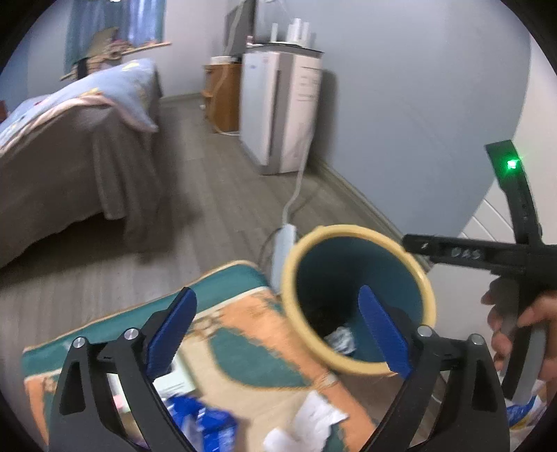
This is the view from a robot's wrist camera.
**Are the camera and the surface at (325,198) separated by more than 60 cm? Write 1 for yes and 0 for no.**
1

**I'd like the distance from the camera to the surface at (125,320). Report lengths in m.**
Around 0.220 m.

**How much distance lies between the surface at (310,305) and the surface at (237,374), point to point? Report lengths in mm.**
~302 mm

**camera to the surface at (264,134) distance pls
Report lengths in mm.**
837 mm.

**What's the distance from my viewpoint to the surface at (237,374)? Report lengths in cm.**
Estimated at 20.8 cm.

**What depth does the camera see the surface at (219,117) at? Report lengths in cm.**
127.2 cm.

